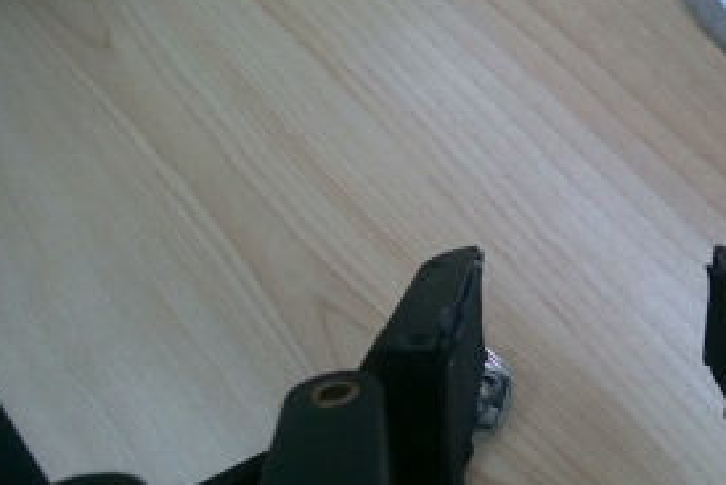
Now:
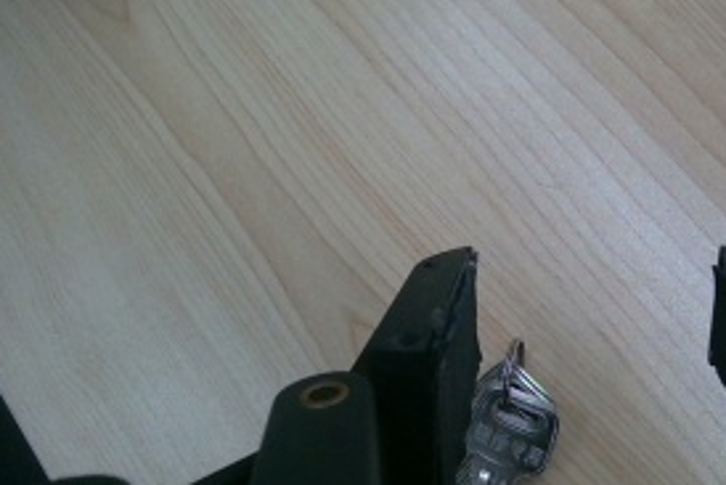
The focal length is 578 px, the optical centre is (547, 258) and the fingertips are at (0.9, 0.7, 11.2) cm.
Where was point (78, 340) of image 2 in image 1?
[66, 338]
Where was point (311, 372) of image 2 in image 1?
[285, 355]
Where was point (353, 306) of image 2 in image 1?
[323, 293]
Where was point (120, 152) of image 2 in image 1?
[103, 165]
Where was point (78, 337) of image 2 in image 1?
[66, 335]
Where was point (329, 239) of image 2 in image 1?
[300, 234]
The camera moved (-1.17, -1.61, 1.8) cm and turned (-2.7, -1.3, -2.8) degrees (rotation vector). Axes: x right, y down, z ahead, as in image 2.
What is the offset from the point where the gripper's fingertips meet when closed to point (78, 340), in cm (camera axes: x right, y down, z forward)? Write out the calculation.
Same point in image 1: (66, 338)
Lens distortion: small
Without the rotation = (66, 338) rotated by (2.7, 1.3, 2.8) degrees = (87, 287)
Parallax in y = 287 - 340 = -53 px
Pixels from centre = 287 - 258 = 29 px
Depth = (focal length * move down - pixels from centre * move ahead) / parallax = (578 * (-1.61) - 29 * 1.8) / (-53) = (-930.58 - 52.2) / (-53) = -982.78 / (-53) = 18.5 cm
Right of the camera ~ -15.2 cm
Down from the camera ~ 2.6 cm
From the fingertips = (right, down, depth) - fingertips = (-15.2, 2.6, 18.5) - (0.9, 0.7, 11.2) = (-16.1, 1.9, 7.3) cm
Between the fingers? no
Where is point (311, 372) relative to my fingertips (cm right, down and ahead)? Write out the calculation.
Same point in image 1: (285, 355)
Lens distortion: small
Without the rotation = (285, 355) rotated by (2.7, 1.3, 2.8) degrees = (299, 314)
Parallax in y = 314 - 372 = -58 px
Pixels from centre = 314 - 258 = 56 px
Depth = (focal length * move down - pixels from centre * move ahead) / parallax = (578 * (-1.61) - 56 * 1.8) / (-58) = (-930.58 - 100.8) / (-58) = -1031.38 / (-58) = 17.8 cm
Right of the camera = (x - centre x) * depth / focal length = (311 - 547) * 17.8 / 578 = -7.3 cm
Down from the camera = (y - centre y) * depth / focal length = (372 - 258) * 17.8 / 578 = 3.5 cm
From the fingertips = (right, down, depth) - fingertips = (-7.3, 3.5, 17.8) - (0.9, 0.7, 11.2) = (-8.2, 2.8, 6.6) cm
Between the fingers? no
